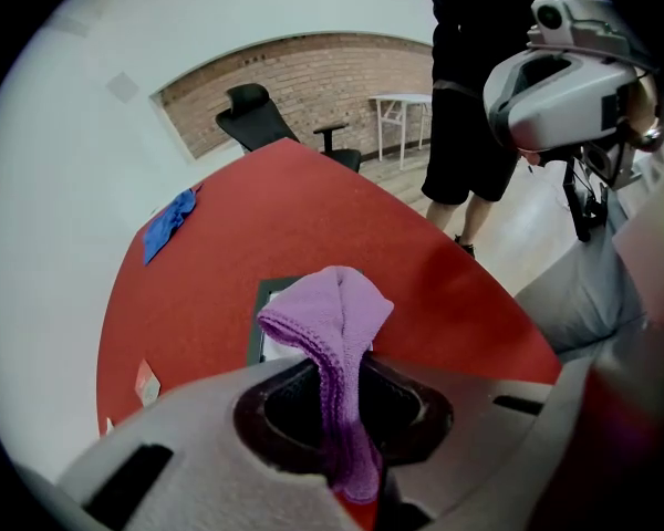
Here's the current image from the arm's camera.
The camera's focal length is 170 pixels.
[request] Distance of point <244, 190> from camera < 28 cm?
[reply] no
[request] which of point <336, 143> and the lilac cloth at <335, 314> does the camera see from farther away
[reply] point <336, 143>
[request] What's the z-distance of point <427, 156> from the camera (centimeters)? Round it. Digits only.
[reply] 187
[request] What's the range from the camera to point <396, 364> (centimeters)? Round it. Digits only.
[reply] 8
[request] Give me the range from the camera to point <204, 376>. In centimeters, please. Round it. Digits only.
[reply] 14
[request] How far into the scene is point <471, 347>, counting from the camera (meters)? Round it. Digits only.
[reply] 0.11
